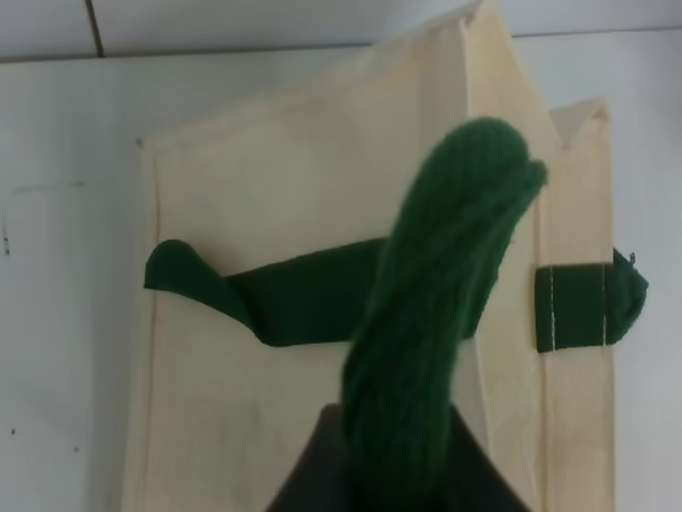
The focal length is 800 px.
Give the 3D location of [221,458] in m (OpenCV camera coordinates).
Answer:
(-0.063, 0.108, 0.430)

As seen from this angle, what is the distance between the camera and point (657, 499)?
0.49 m

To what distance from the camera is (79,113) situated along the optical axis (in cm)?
49.3

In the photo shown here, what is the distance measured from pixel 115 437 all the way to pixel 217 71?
23.1 centimetres

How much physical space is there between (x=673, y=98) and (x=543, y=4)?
119 mm

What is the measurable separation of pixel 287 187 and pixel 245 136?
4.3cm

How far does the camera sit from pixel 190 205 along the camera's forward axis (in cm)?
45.7

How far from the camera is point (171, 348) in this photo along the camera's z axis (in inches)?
17.81

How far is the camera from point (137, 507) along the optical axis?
0.44 metres

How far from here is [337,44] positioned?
1.726 ft

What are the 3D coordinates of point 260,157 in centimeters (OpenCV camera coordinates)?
(-4.3, -5.3, 43.1)

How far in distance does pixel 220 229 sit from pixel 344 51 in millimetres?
163

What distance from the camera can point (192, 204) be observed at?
45.6 cm

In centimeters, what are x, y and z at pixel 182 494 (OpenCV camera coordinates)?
(-8.6, 12.9, 43.7)

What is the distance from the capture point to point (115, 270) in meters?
0.47

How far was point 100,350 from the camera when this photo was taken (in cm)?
46.3

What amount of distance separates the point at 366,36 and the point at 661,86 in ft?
0.68

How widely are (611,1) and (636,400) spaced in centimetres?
25.6
